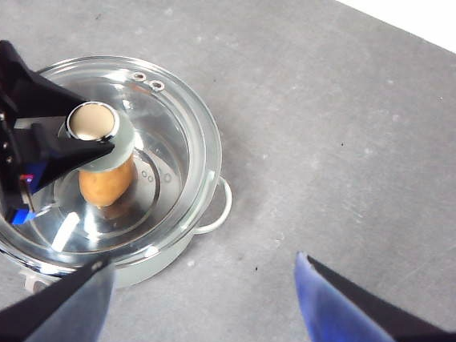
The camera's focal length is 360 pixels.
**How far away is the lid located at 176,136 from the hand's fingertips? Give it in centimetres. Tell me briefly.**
Close to 29.3 cm.

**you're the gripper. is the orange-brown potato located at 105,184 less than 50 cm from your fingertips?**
Yes.

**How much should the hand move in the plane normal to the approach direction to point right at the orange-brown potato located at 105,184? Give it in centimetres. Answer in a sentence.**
It's 10.9 cm to the left and 6.4 cm down in the gripper's frame.

